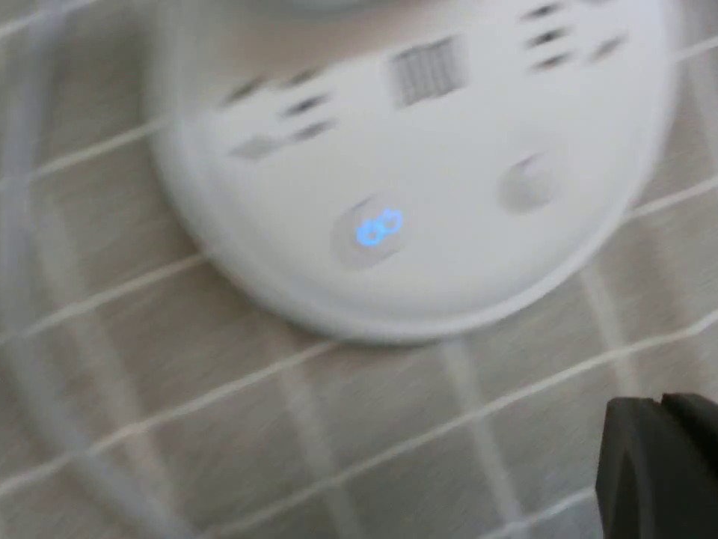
Question: Checking: how far is the plain button at (524, 184) from my camera right now (millimetres)? Just the number.
Answer: 181

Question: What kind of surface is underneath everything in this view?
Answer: It is a greyish-brown cloth with a pattern of pale crossing lines.

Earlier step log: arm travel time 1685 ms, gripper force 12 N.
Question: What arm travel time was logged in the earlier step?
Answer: The logged arm travel time was 1685 ms.

Question: Depth estimate for point (568, 40), please. Give it in millimetres. Just the number.
Answer: 180

Question: Give me the direct distance from the plain button at (524, 184) to point (105, 178). Give it in millimetres. Just the number.
Answer: 120

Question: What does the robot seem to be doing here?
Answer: Possibly reaching to press a button

Question: Is point (105, 178) less than 500 mm out from the lens?
Answer: Yes.

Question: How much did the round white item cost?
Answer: The photo can't show what it cost, so I can't tell.

